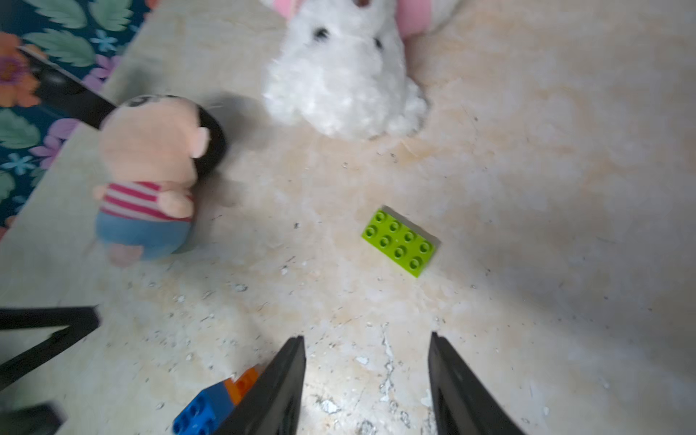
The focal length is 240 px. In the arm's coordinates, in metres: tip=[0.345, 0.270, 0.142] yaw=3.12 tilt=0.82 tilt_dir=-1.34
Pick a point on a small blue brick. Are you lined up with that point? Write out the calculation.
Small blue brick: pixel (211, 406)
Going straight down, the gripper lands at: (395, 325)
Offset right in the picture ≈ -0.128 m
Offset up in the picture ≈ -0.052 m
Picture right, in the arm's axes = (cos(yaw), sin(yaw)) = (cos(3.12), sin(3.12)) = (-1.000, 0.022)
Picture up, in the arm's axes = (-sin(yaw), cos(yaw)) = (-0.022, -1.000)
Move = offset right × picture right + offset up × picture up = -0.128 × (-1.000, 0.022) + (-0.052) × (-0.022, -1.000) = (0.129, 0.049) m
Target = tip + move = (0.345, 0.270) + (0.129, 0.049) = (0.474, 0.319) m
Length of the move = √(0.129² + 0.049²) = 0.138 m
Lined up (within 0.02 m)? 0.138 ≥ 0.02, so no
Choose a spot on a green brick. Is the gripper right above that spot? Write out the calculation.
Green brick: pixel (388, 234)
Going straight down, the gripper lands at: (395, 325)
Offset right in the picture ≈ -0.002 m
Offset up in the picture ≈ 0.071 m
Picture right, in the arm's axes = (cos(yaw), sin(yaw)) = (cos(3.12), sin(3.12)) = (-1.000, 0.022)
Picture up, in the arm's axes = (-sin(yaw), cos(yaw)) = (-0.022, -1.000)
Move = offset right × picture right + offset up × picture up = -0.002 × (-1.000, 0.022) + 0.071 × (-0.022, -1.000) = (0.000, -0.071) m
Target = tip + move = (0.345, 0.270) + (0.000, -0.071) = (0.345, 0.199) m
Length of the move = √(0.000² + (-0.071)²) = 0.071 m
Lined up (within 0.02 m)? 0.071 ≥ 0.02, so no
